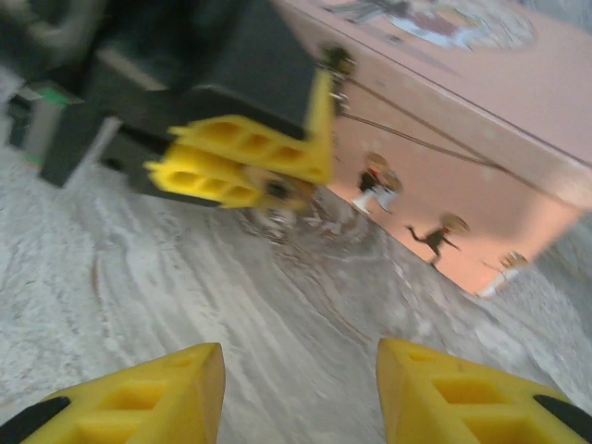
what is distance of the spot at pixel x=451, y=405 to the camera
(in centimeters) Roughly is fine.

about 6 cm

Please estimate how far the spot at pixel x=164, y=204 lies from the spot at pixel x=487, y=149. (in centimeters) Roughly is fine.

about 16 cm

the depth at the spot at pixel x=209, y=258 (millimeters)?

about 174 mm

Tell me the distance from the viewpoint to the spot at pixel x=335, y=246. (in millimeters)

about 192 mm

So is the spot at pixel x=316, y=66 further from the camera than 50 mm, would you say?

yep

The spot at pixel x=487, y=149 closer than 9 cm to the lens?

nope

